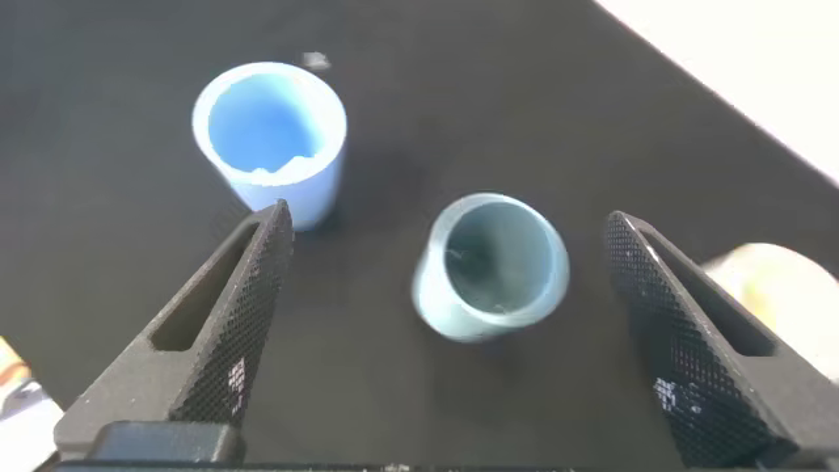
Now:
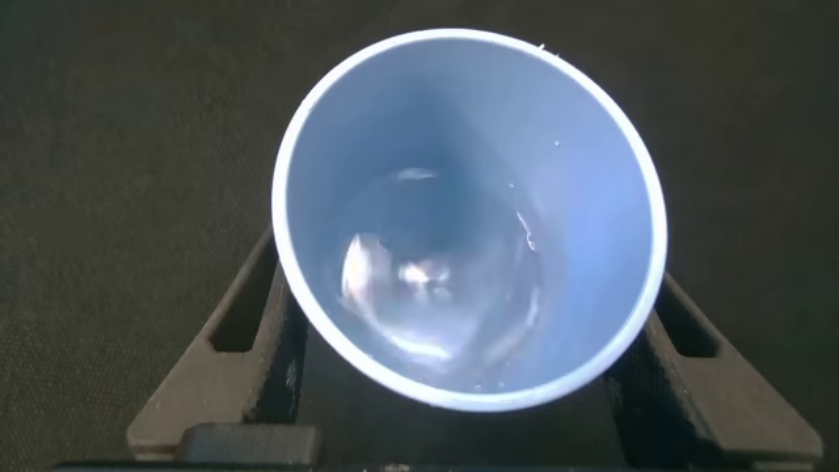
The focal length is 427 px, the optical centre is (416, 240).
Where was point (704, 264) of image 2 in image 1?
[460, 158]
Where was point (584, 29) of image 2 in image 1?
[403, 30]
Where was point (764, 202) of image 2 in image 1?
[503, 125]
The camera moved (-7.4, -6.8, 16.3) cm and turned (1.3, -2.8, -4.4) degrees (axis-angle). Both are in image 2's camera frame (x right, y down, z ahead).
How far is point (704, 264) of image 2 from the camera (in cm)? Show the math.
Match in image 1: (460, 158)
Lens distortion: small
Corrected for the turn = (460, 158) rotated by (-1.3, 2.8, 4.4) degrees = (487, 172)
Shift in x = 487 - 704 = -217 px
Pixels from centre = 487 - 416 = 71 px
Depth = (focal length * move right - pixels from centre * move ahead) / shift = (427 * (-7.4) - 71 * 16.3) / (-217) = (-3159.8 - 1157.3) / (-217) = -4317.1 / (-217) = 19.9 cm
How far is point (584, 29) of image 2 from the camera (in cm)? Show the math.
Match in image 1: (403, 30)
Lens distortion: small
Corrected for the turn = (403, 30) rotated by (-1.3, 2.8, 4.4) degrees = (439, 42)
Shift in x = 439 - 584 = -145 px
Pixels from centre = 439 - 416 = 23 px
Depth = (focal length * move right - pixels from centre * move ahead) / shift = (427 * (-7.4) - 23 * 16.3) / (-145) = (-3159.8 - 374.9) / (-145) = -3534.7 / (-145) = 24.4 cm
